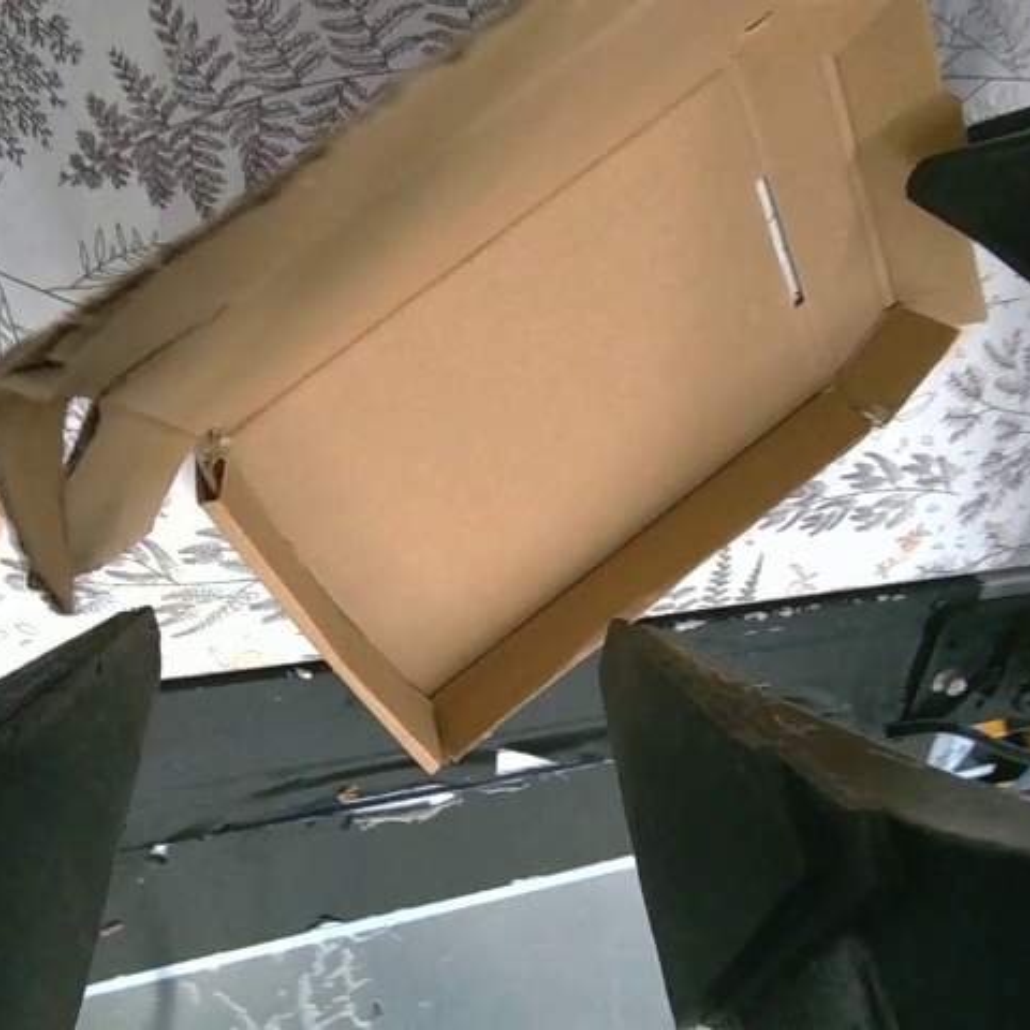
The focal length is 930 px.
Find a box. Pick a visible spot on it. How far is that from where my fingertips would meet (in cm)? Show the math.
Where the fingertips would meet: pixel (375, 641), depth ≈ 14.9 cm
Box: pixel (501, 359), depth ≈ 29.2 cm
Ahead = object depth − fingertip depth = 29.2 − 14.9 = 14.3 cm
Right of the fingertips ≈ 3.8 cm
Down from the fingertips ≈ -7.1 cm
Total distance = √(ahead² + right² + down²) = √(14.3² + 3.8² + (-7.1)²) = 16.4 cm
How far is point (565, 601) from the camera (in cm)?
33.6
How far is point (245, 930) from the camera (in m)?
0.35
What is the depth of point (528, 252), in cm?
28.0
